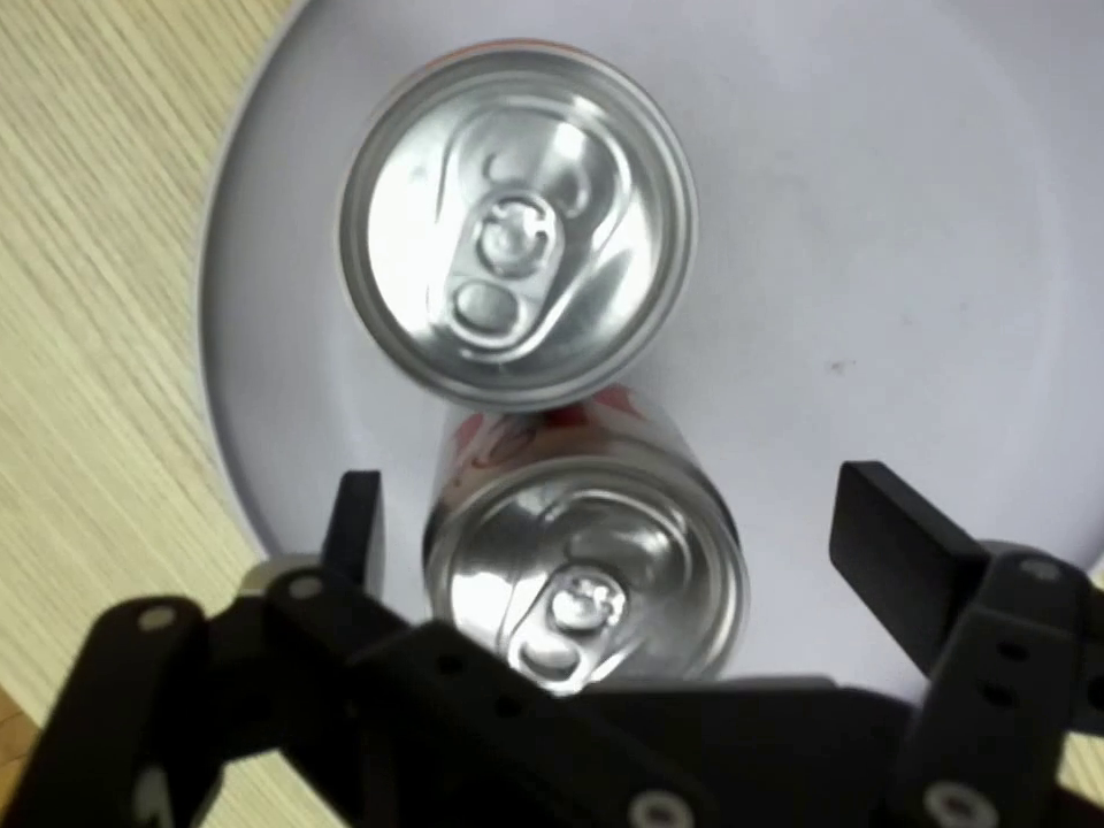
1. How wide is the silver can @ x=522, y=216 from the gripper's point of view? Tell me briefly.
It measures about 51mm.
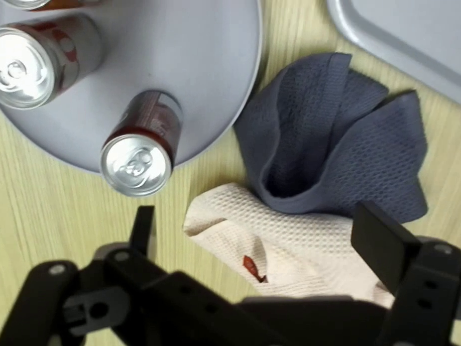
2. How wide is the dark blue cloth @ x=353, y=133 from the gripper's point of view? Tell me briefly.
It measures about 173mm.
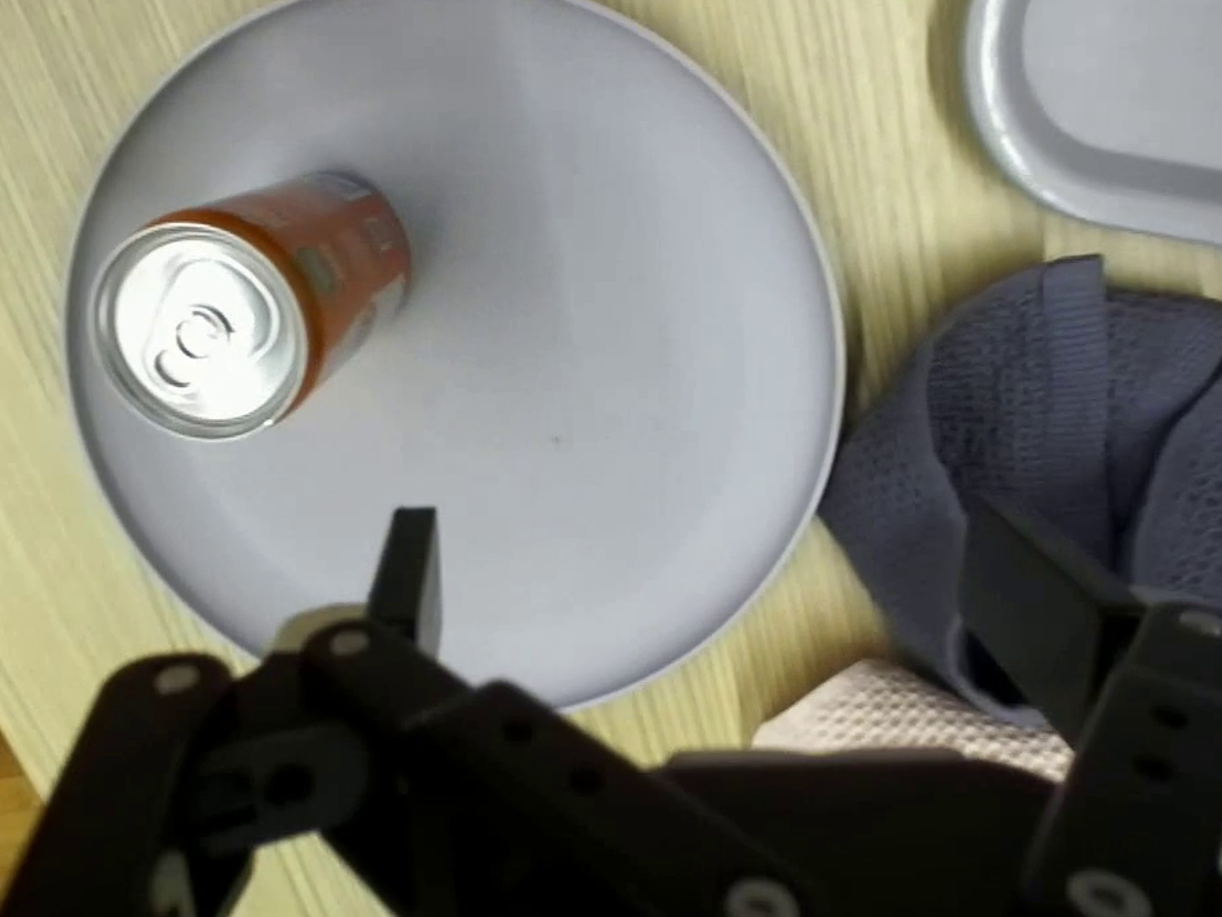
3. How wide is the orange can @ x=246, y=292 from the gripper's point of view? Tell me briefly.
It measures about 51mm.
